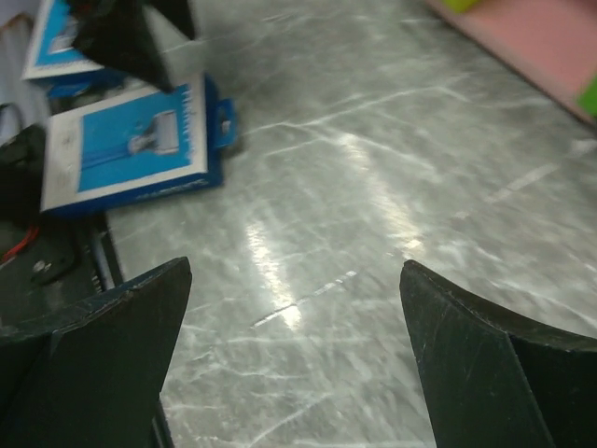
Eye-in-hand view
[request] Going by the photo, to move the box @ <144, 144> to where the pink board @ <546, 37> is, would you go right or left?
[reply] right
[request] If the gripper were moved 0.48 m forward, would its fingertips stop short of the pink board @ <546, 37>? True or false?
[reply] false
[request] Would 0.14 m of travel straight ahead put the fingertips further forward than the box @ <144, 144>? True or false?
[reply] false
